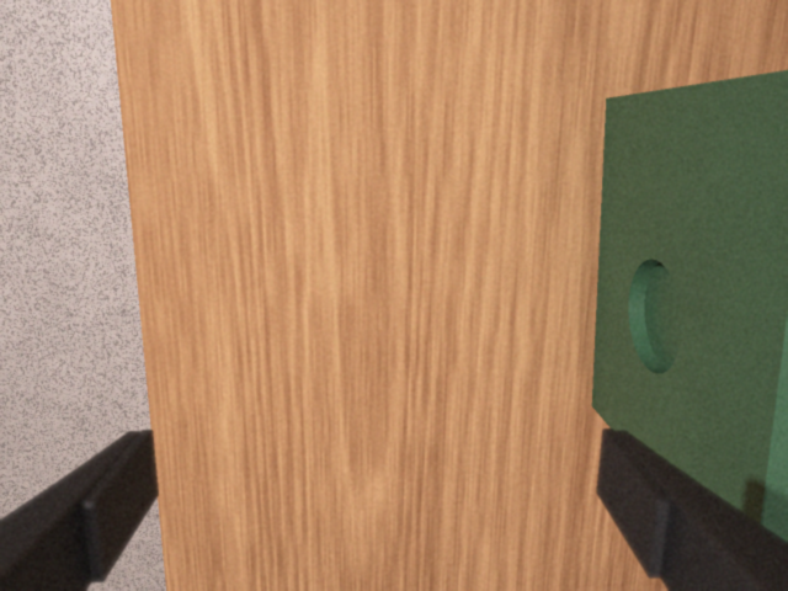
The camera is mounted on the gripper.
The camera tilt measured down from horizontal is 75°.
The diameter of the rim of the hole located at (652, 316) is 5.5 cm.
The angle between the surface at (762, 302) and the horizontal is 90°.
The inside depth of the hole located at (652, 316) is 0.8 cm.
